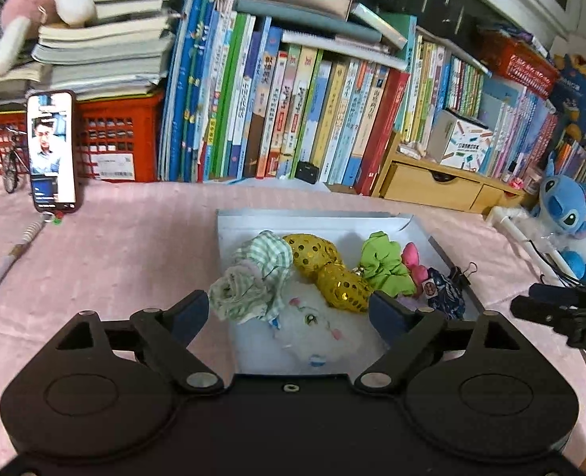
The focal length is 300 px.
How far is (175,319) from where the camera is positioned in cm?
10.1

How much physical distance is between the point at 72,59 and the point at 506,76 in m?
0.792

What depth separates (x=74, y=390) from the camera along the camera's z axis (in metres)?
0.046

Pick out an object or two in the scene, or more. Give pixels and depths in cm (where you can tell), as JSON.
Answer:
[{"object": "white plush", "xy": [317, 326], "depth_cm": 24.1}, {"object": "shallow white box", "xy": [313, 216], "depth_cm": 39.1}, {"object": "blue plush toy", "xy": [571, 218]}, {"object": "lime scrunchie", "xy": [384, 262], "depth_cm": 32.8}, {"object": "green checked cloth", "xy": [253, 282], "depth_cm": 23.4}, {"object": "phone", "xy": [53, 150], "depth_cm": 27.6}]

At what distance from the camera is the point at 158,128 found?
37.3cm

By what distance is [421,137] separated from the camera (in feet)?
1.734

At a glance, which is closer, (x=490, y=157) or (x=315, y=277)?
(x=315, y=277)

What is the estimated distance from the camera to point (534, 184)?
554 millimetres

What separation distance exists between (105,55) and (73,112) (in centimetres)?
8.1

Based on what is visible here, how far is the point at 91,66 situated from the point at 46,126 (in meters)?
0.096

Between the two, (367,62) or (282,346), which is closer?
(282,346)

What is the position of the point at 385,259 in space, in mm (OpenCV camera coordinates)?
(106, 25, 328)

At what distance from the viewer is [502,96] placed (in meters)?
0.469

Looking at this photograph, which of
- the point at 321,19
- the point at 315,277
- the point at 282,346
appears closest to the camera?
the point at 282,346

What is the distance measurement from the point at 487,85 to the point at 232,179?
584 millimetres

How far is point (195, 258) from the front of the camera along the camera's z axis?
0.320 metres

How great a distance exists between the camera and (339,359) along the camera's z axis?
0.232m

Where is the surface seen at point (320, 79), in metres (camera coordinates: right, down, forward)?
(0.043, -0.247, 0.417)
